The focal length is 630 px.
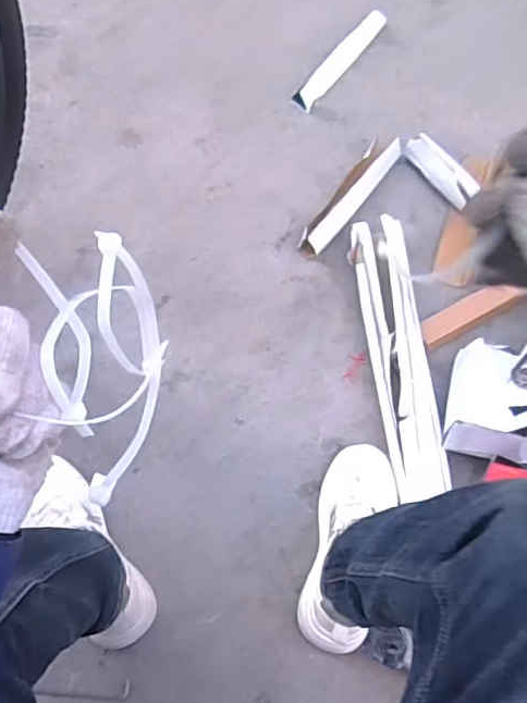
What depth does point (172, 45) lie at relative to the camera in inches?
46.80

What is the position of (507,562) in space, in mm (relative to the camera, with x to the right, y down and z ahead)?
(155, 134, 397)

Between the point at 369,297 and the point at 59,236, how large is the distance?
1.671 ft

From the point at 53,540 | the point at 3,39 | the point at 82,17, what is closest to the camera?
the point at 53,540

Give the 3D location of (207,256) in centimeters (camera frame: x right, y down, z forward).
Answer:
(-9.3, -15.5, 105.2)

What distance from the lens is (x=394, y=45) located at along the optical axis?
1.227 m

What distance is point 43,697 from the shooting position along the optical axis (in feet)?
2.494

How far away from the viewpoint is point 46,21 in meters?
1.182

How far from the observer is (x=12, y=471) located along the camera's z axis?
32.0 cm

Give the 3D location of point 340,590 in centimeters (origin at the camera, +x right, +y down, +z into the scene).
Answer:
(8.8, 27.5, 71.2)

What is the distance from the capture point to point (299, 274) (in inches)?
41.39

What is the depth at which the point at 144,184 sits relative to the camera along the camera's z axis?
1085mm

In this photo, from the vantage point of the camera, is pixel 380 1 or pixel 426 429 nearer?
pixel 426 429

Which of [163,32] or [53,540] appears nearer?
[53,540]

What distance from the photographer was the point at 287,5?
1239 millimetres

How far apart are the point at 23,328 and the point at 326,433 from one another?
666 millimetres

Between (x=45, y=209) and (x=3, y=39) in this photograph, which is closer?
(x=3, y=39)

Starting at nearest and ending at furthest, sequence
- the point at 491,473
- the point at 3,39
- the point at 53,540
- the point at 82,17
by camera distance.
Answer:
the point at 53,540, the point at 3,39, the point at 491,473, the point at 82,17

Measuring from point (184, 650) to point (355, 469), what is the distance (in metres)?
0.333

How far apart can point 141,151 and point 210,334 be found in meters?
0.358

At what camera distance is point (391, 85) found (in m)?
1.192

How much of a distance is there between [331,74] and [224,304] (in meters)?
0.486

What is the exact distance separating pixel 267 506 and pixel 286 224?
1.554 feet
